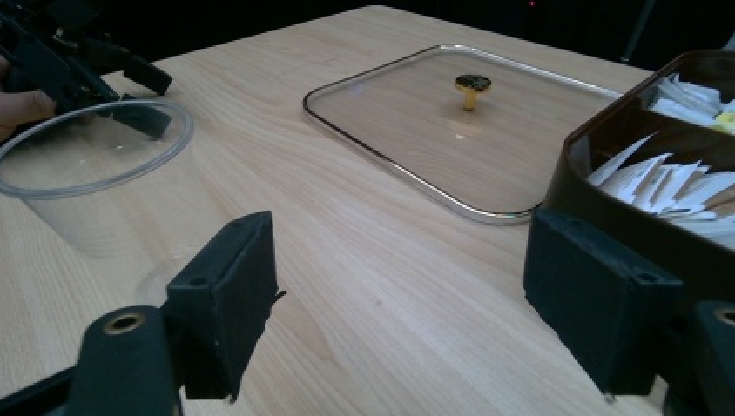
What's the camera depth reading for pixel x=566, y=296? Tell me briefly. The camera sees pixel x=566, y=296 at a depth of 8.2 cm.
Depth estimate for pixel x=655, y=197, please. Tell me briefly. Pixel x=655, y=197 is at a depth of 20.6 cm.
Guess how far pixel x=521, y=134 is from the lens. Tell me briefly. Pixel x=521, y=134 has a depth from the camera of 32.4 cm.
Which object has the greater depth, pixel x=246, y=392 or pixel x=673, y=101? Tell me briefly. Between pixel x=246, y=392 and pixel x=673, y=101, the one lying at greater depth is pixel x=673, y=101.
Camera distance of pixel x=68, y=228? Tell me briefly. Pixel x=68, y=228 is at a depth of 14.9 cm.
